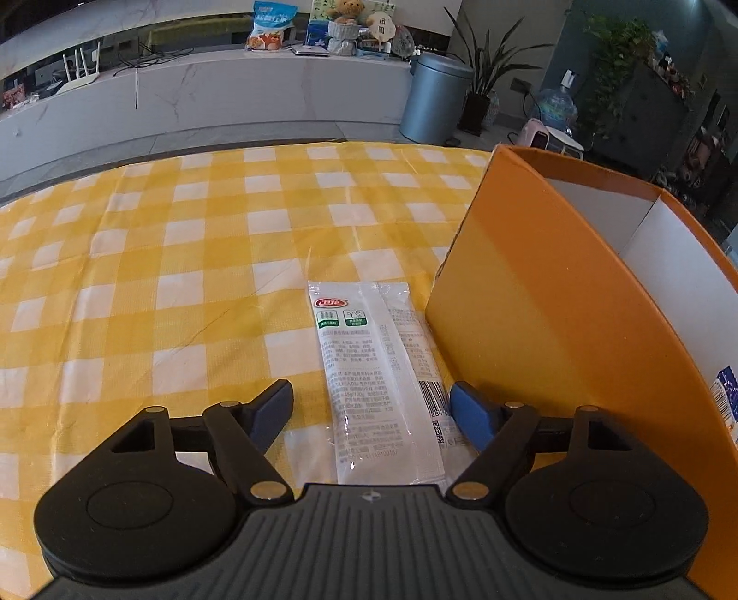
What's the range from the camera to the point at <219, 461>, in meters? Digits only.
0.071
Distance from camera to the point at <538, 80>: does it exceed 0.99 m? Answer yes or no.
yes
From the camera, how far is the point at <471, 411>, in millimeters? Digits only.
122
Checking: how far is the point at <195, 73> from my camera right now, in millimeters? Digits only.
964
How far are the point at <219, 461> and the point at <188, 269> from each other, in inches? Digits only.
6.3
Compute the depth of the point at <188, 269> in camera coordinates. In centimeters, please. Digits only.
19.6
